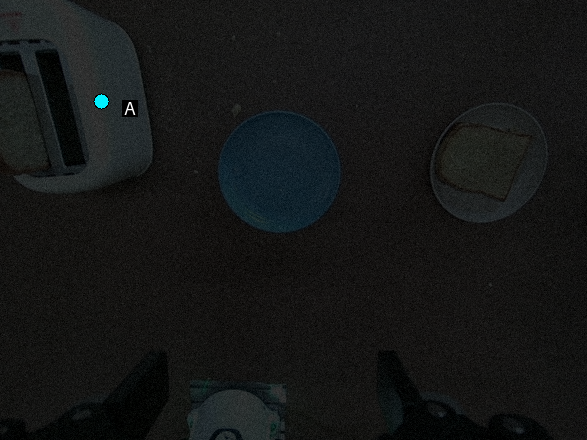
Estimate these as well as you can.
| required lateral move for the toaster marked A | left |
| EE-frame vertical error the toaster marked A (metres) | 0.18 up |
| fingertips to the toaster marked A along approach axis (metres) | 0.27 |
